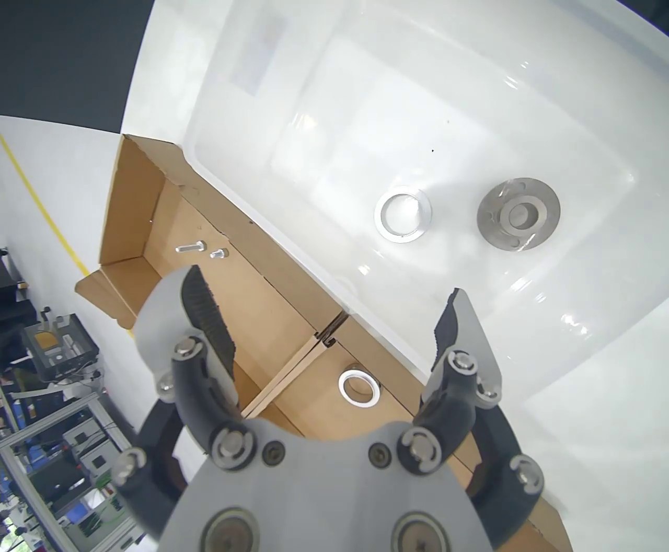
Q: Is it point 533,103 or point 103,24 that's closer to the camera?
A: point 533,103
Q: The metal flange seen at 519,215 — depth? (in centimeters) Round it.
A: 18 cm
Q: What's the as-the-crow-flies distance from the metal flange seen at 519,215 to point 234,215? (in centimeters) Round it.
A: 27 cm
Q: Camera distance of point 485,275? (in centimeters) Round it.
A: 21 cm
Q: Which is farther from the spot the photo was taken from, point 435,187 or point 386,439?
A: point 435,187
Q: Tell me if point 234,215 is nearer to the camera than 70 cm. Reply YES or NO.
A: YES
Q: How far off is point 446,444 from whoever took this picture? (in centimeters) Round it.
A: 6 cm
